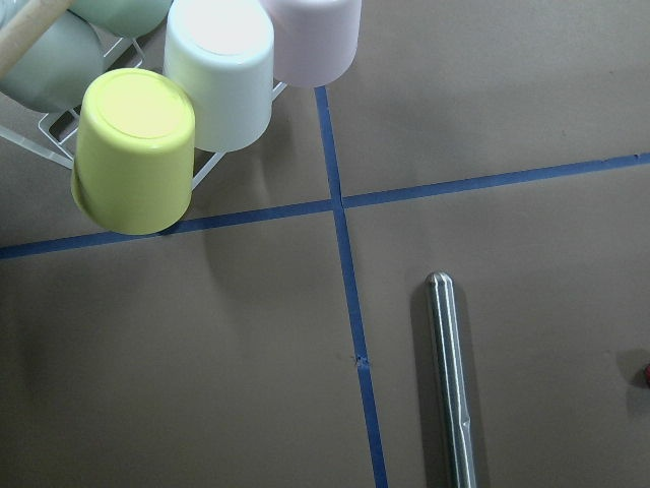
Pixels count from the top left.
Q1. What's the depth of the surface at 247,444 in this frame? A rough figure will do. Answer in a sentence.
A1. Its depth is about 0.39 m.

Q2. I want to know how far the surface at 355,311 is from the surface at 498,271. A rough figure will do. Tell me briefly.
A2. Estimated: 0.13 m.

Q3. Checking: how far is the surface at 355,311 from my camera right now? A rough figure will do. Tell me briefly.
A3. Roughly 0.40 m.

